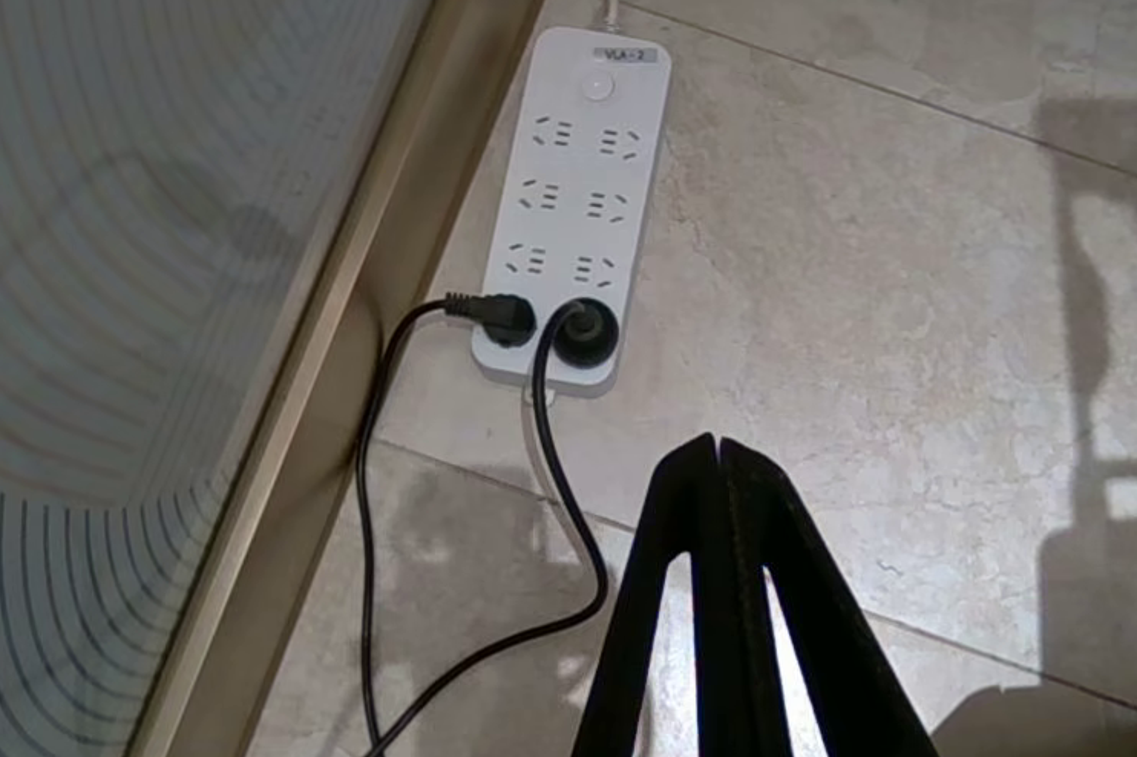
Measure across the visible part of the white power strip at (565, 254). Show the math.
Actual size ≈ 22.3 cm
Edges: (547, 378), (598, 32)
Size in the image = √((598 − 547)² + (378 − 32)²) = 350 px
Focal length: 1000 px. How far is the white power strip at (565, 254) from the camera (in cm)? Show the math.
Distance = focal length × actual size / size in the image = 1000 × 22.3 / 350 = 63.7 cm
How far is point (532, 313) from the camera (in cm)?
58.8
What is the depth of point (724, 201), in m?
0.639
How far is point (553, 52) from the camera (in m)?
0.617
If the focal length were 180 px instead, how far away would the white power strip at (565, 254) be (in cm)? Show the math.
Distance = focal length × actual size / size in the image = 180 × 22.3 / 350 = 11.5 cm
